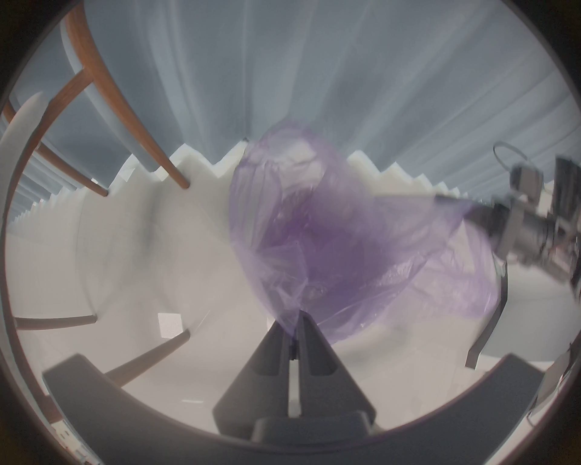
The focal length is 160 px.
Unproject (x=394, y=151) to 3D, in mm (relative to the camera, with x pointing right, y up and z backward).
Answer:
(336, 266, -422)

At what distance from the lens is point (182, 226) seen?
378 millimetres

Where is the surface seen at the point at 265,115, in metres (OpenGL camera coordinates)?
(-0.061, 0.267, -0.304)

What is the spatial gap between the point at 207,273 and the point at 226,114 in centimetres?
39.0

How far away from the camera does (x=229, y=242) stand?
0.397 m

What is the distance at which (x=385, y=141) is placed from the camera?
1.348ft

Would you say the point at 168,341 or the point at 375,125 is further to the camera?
the point at 375,125

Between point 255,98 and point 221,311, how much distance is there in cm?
51.3

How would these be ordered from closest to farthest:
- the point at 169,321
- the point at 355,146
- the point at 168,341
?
1. the point at 168,341
2. the point at 169,321
3. the point at 355,146

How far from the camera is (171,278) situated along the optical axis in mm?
342

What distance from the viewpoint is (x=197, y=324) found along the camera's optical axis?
0.331 m

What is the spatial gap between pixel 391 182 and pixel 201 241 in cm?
70.3

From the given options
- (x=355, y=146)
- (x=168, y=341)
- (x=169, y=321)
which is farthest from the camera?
(x=355, y=146)

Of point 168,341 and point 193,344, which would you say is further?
point 193,344

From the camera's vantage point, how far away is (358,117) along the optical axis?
0.309 metres

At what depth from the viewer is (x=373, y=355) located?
396 millimetres

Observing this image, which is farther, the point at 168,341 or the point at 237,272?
the point at 237,272

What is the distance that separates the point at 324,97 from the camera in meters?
0.284

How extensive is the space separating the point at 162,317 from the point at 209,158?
44.0 centimetres

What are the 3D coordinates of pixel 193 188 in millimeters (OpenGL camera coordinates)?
(-288, 130, -406)

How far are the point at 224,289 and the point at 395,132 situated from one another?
0.654 meters

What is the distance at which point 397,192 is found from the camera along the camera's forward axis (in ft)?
1.808

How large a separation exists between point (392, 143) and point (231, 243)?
57.1 cm
